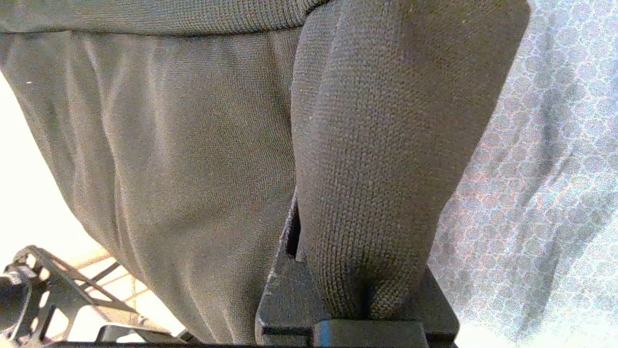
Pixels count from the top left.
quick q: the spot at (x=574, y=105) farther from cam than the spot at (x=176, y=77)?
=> No
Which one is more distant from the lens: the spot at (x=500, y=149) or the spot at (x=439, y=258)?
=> The spot at (x=439, y=258) is the farther one.
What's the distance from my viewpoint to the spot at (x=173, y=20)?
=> It's roughly 15.4 centimeters from the lens.
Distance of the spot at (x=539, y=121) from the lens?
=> I'd say 12.9 centimeters.
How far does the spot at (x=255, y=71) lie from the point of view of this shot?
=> About 14.4 centimeters from the camera.
